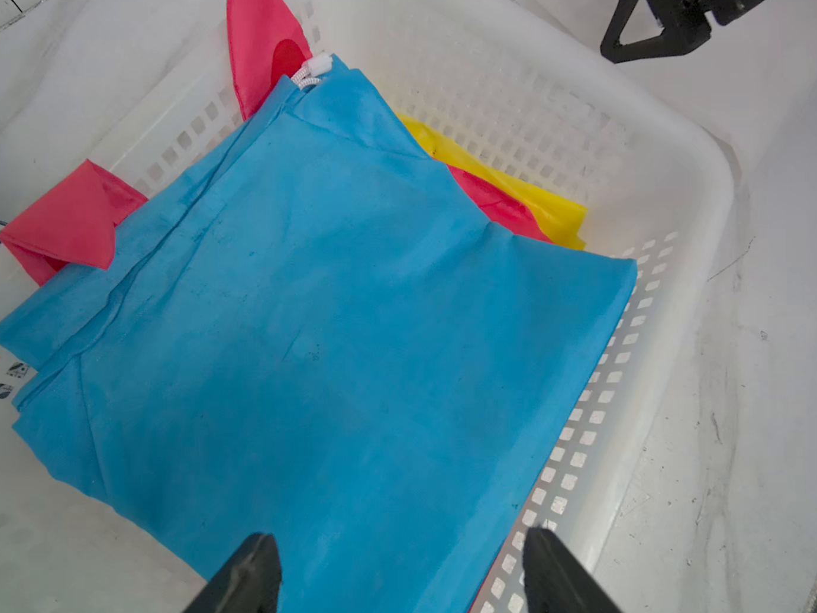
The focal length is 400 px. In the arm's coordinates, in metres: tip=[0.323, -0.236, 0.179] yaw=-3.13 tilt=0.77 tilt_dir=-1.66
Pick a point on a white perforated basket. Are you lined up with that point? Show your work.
White perforated basket: pixel (21, 578)
Spot straight below the gripper: (365, 499)
Error right in the image ~ -0.134 m
Error up in the image ~ -0.025 m
Image right, in the arm's axes = (cos(yaw), sin(yaw)) = (cos(-3.13), sin(-3.13)) = (-1.000, -0.012)
Image up, in the arm's axes = (-sin(yaw), cos(yaw)) = (0.012, -1.000)
Move = error right * image right + error up * image up = -0.134 * (-1.000, -0.012) + (-0.025) * (0.012, -1.000) = (0.134, 0.027) m
Target = tip + move = (0.323, -0.236) + (0.134, 0.027) = (0.457, -0.209) m
Distance to move = sqrt(0.134**2 + 0.027**2) = 0.137 m
Lined up (within 0.02 m)? 0.137 >= 0.02, so no
